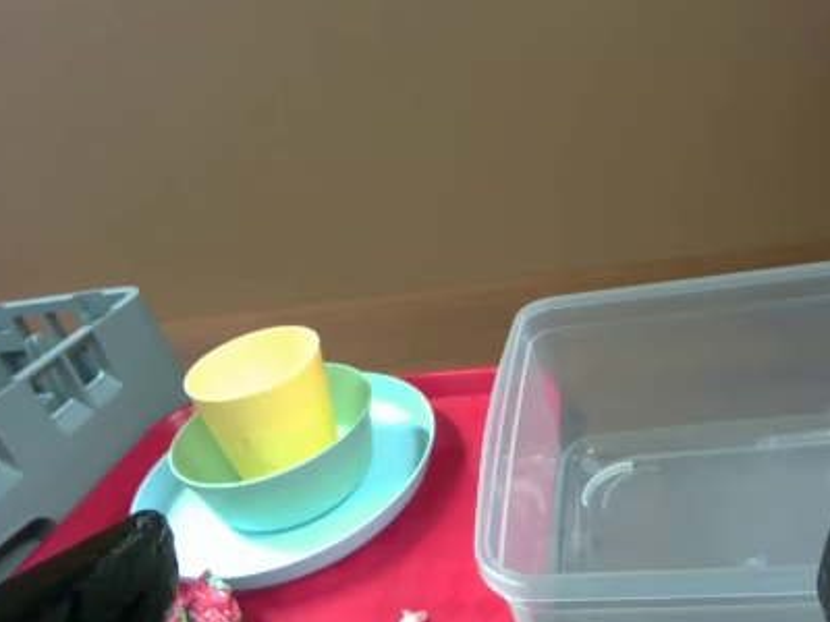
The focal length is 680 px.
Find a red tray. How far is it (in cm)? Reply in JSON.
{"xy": [322, 620], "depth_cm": 31.6}
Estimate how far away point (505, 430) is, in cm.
26.1
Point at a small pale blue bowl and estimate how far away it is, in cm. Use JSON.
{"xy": [285, 498], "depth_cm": 35.2}
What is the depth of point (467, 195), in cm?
61.0
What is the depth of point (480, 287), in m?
0.632
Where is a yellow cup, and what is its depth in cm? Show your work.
Position in the image: (258, 384)
Edge pixels: (206, 423), (327, 378)
Size in the image = √((327 - 206)² + (423 - 378)²) = 129 px
Actual size ≈ 6.5 cm
Distance = focal length · actual size / size in the image = 680 · 6.5 / 129 = 34.3 cm
